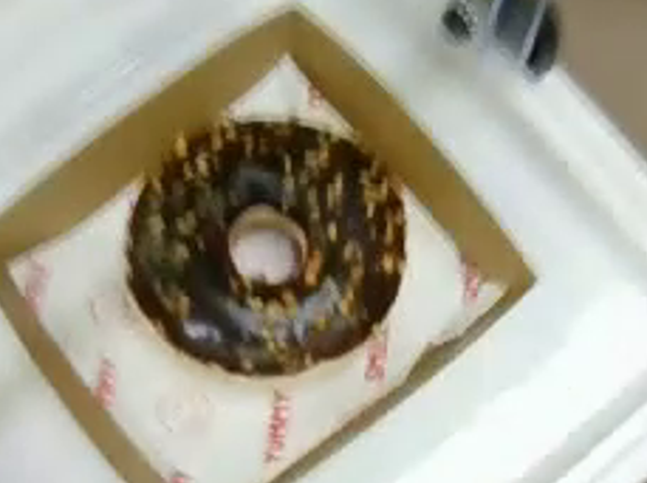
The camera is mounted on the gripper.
Q: From this photo, how wide is the chocolate donut @ (303,182)?
A: 91mm
Q: depth of the chocolate donut @ (303,182)
A: 332mm
